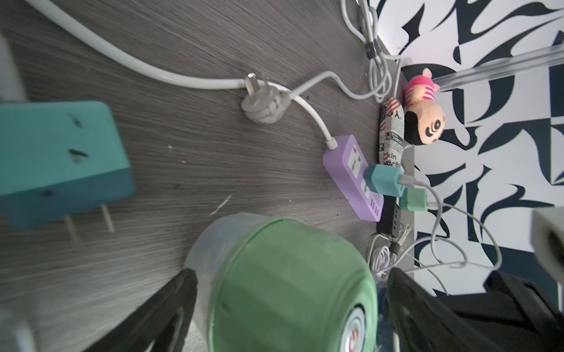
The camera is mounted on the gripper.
With respect to the teal charger cube at column 65, row 172, the plug at column 265, row 104 is positioned to the right in the frame.
Gripper direction (vertical, image) to get away from the teal charger cube at column 65, row 172: down.
toward the plug at column 265, row 104, the camera-relative depth direction for the teal charger cube at column 65, row 172: farther
